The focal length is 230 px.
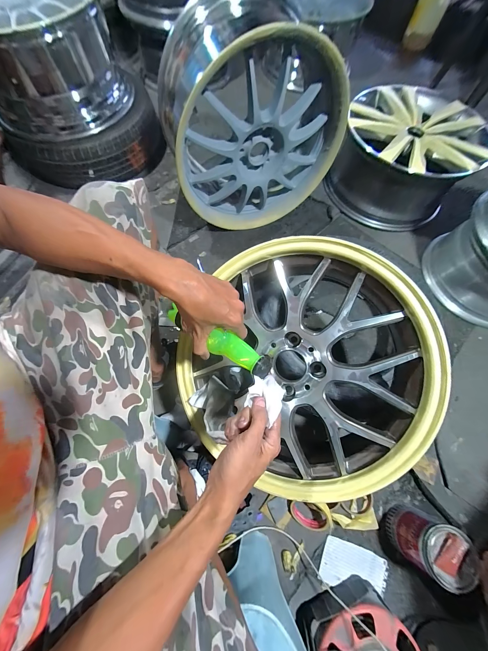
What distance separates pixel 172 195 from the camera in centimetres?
97.7

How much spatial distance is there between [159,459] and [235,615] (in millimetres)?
208

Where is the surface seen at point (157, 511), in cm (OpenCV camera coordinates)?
(-11.4, 24.4, 29.0)

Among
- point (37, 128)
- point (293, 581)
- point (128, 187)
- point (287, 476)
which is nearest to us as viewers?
point (128, 187)

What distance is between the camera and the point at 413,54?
144.3 centimetres

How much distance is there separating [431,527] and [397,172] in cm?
95.7

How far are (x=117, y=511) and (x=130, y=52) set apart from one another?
203.3 centimetres

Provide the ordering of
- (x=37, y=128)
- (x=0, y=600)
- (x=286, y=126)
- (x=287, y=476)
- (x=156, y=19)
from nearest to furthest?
(x=0, y=600) < (x=287, y=476) < (x=286, y=126) < (x=37, y=128) < (x=156, y=19)

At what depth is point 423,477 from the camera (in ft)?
1.984

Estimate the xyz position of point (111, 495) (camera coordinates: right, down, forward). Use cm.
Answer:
(-16.6, 21.4, 27.8)

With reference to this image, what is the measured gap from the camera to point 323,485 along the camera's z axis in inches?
15.69

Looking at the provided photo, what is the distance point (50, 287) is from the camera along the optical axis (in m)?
0.324

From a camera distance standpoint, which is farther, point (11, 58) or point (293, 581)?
point (11, 58)

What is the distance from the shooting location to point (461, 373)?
732 mm

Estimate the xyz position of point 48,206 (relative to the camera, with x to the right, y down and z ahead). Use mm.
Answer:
(-233, -141, 277)

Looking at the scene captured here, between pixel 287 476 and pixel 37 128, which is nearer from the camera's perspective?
pixel 287 476

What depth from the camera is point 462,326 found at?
782 millimetres

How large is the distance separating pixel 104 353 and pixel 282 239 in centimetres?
34.8

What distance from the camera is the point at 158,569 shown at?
8.83 inches

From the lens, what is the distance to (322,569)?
1.673ft

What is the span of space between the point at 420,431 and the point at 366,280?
0.257m

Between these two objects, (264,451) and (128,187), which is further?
(128,187)

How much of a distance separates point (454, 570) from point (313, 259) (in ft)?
2.135
